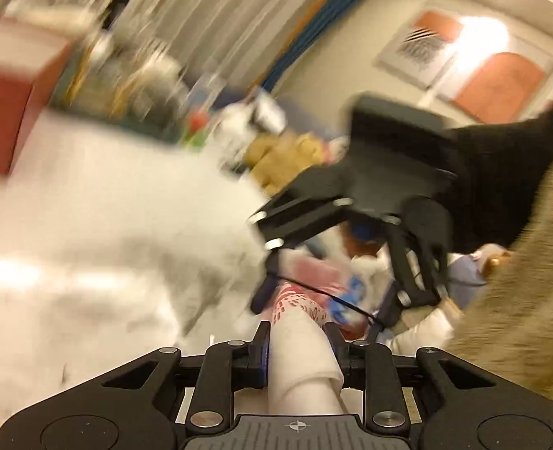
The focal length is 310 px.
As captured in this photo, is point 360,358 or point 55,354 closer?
point 360,358

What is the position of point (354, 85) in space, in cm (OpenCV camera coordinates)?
(55.1, -103.9, 207.8)

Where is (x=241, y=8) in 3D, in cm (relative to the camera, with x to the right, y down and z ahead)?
(-29.5, -166.0, 195.5)

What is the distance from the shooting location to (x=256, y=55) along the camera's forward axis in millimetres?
2333

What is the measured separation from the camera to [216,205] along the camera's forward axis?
431 millimetres

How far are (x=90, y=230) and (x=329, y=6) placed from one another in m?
2.689

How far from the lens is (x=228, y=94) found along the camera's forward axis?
82.34 inches

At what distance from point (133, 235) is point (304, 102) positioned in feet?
7.629

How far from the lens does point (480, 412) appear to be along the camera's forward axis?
0.049 meters

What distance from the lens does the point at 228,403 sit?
0.212 feet

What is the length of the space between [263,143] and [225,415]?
1866 millimetres

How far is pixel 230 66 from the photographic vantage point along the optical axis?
230.3 cm

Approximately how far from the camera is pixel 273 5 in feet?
6.674

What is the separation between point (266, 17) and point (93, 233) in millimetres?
2504

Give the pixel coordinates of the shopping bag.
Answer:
(302,361)

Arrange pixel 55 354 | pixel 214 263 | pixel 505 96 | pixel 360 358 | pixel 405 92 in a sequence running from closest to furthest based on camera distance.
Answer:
pixel 360 358
pixel 55 354
pixel 214 263
pixel 505 96
pixel 405 92

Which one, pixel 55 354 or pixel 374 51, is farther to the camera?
pixel 374 51

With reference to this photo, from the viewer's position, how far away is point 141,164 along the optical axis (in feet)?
1.278
